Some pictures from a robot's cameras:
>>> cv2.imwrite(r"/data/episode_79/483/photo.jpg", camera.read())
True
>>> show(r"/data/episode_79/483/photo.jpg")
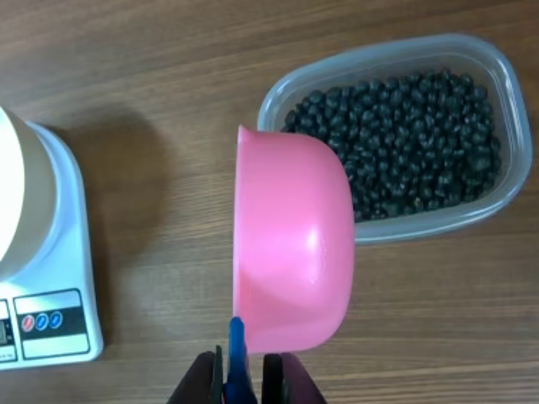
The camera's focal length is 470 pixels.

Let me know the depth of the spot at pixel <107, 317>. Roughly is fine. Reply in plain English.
The depth of the spot at pixel <107, 317> is 39 cm.
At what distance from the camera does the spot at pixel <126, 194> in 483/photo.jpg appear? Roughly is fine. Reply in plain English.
The z-distance from the camera to the spot at pixel <126, 194> in 483/photo.jpg is 40 cm.
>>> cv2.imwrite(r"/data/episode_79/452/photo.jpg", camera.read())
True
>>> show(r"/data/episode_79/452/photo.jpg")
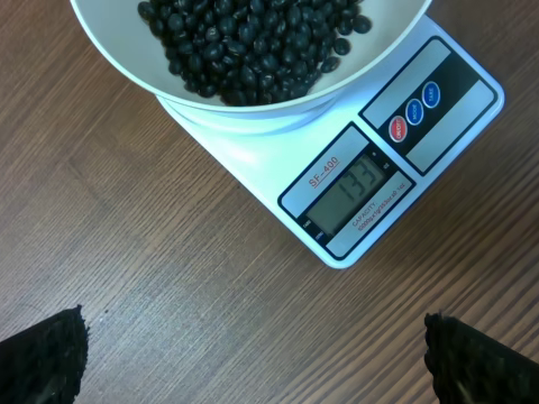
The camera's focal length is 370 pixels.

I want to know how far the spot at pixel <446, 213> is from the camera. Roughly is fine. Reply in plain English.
The image puts the spot at pixel <446, 213> at a depth of 24 cm.
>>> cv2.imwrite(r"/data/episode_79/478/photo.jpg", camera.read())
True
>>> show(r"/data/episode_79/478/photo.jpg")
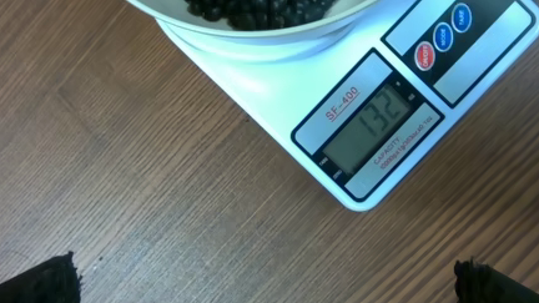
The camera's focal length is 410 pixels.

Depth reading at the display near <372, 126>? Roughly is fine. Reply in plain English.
The display near <372, 126> appears at a camera distance of 22 cm.
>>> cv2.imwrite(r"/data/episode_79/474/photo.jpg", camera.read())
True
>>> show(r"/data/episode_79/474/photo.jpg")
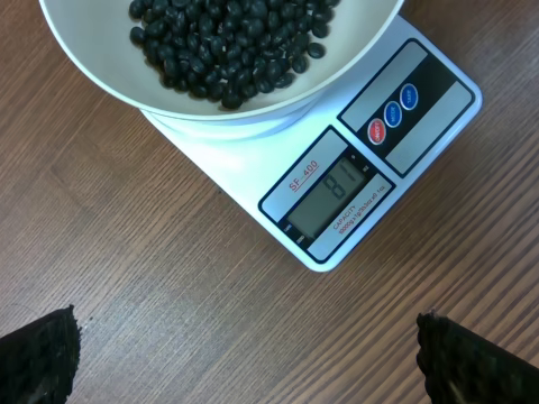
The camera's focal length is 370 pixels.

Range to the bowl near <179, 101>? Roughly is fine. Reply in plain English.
From the look of it, the bowl near <179, 101> is 20 cm from the camera.
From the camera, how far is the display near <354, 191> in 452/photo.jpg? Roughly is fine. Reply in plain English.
The z-distance from the camera to the display near <354, 191> in 452/photo.jpg is 22 cm.
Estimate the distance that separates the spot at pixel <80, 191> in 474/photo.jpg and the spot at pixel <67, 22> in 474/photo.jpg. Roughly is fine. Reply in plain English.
distance from the spot at pixel <80, 191> in 474/photo.jpg to the spot at pixel <67, 22> in 474/photo.jpg is roughly 13 cm
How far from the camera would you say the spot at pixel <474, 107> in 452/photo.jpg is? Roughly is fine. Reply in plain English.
The camera sees the spot at pixel <474, 107> in 452/photo.jpg at a depth of 22 cm.
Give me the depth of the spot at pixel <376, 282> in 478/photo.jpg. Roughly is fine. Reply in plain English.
The camera sees the spot at pixel <376, 282> in 478/photo.jpg at a depth of 24 cm.
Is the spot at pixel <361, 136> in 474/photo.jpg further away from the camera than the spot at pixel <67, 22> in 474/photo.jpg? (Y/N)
Y
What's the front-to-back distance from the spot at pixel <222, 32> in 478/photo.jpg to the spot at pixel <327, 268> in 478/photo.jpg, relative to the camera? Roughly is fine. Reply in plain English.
Along the optical axis, the spot at pixel <327, 268> in 478/photo.jpg is offset behind the spot at pixel <222, 32> in 478/photo.jpg by 9 cm.
